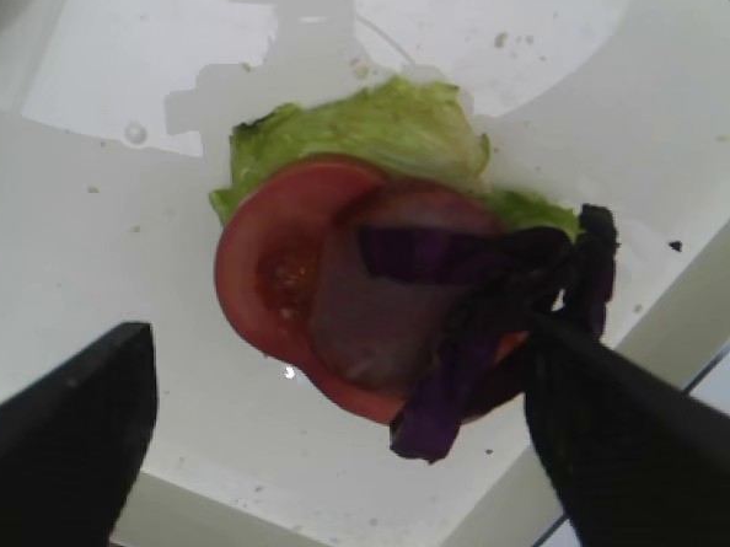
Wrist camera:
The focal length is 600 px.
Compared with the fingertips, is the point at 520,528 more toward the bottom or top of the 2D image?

bottom

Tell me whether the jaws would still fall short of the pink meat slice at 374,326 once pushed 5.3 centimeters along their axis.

no

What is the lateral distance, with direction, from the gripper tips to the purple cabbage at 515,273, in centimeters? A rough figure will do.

right: 4 centimeters

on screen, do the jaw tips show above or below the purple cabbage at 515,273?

below

